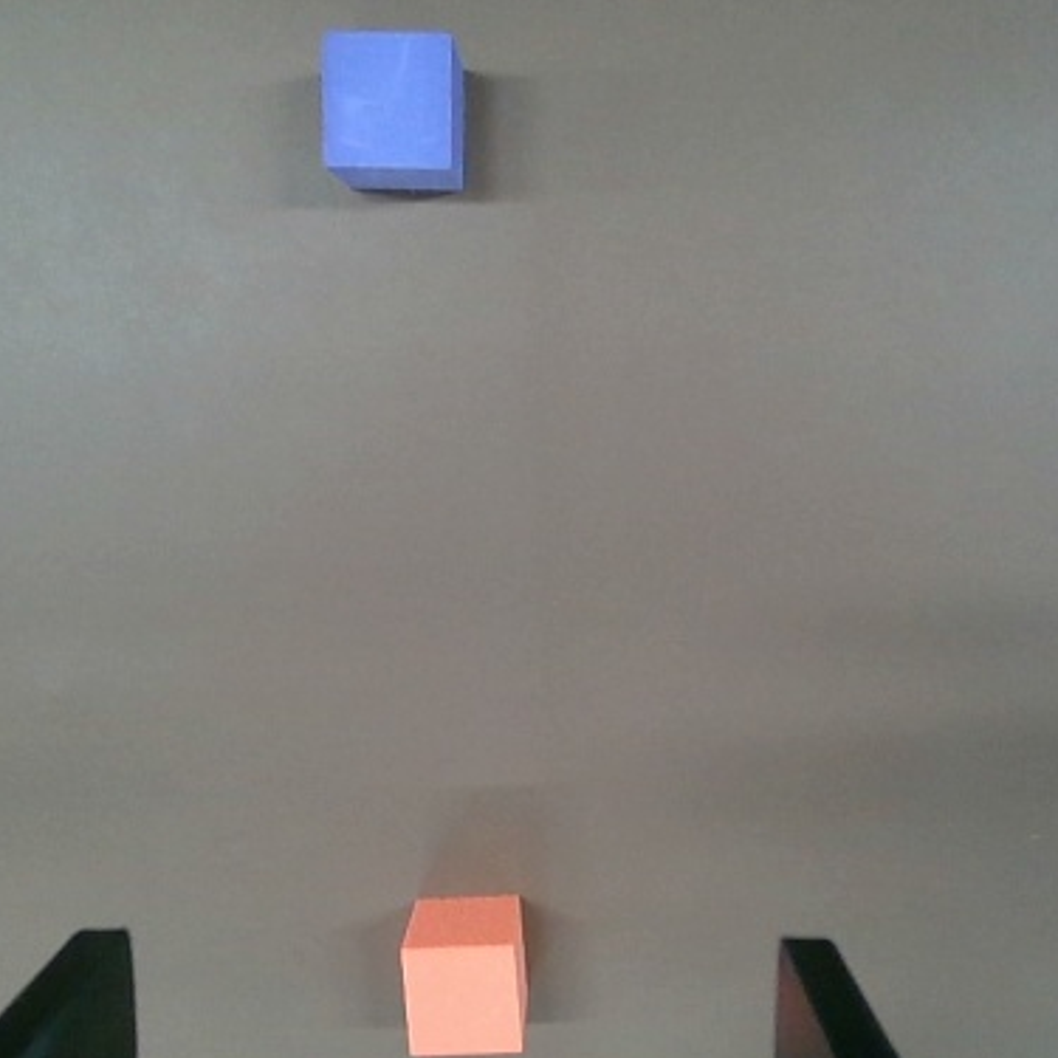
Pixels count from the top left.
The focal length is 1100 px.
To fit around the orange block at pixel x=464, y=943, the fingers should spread 63 millimeters.
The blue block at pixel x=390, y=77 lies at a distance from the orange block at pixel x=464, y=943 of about 434 millimeters.
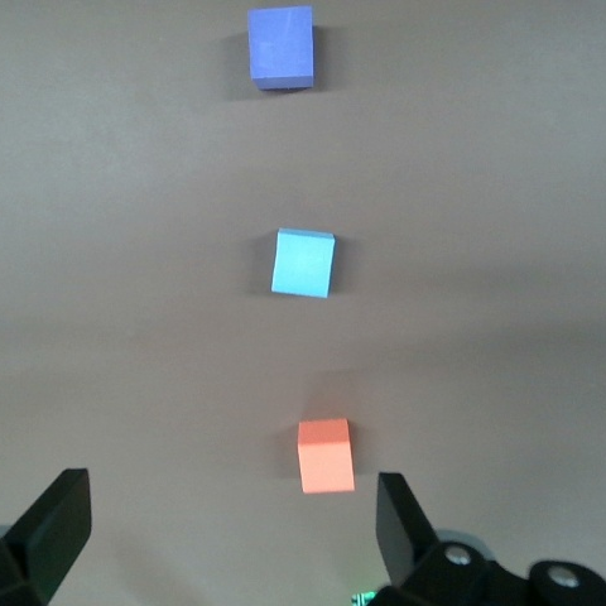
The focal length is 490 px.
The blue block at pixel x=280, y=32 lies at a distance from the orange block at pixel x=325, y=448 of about 438 millimeters.
